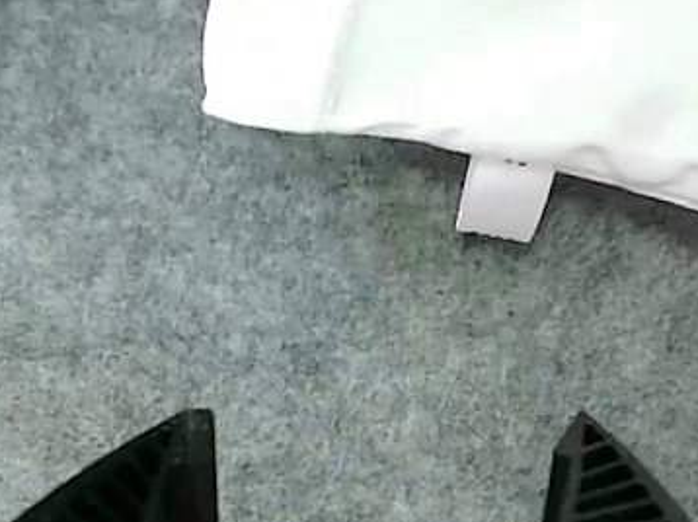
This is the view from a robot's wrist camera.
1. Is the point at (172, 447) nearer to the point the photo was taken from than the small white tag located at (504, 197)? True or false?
True.
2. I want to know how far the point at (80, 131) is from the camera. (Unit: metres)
0.166 m.
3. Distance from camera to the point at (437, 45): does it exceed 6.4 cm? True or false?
True.
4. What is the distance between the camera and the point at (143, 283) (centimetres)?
17.4 cm.
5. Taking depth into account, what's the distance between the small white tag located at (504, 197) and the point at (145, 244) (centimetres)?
6.9 cm.
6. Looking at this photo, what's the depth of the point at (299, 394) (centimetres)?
18.3 cm.
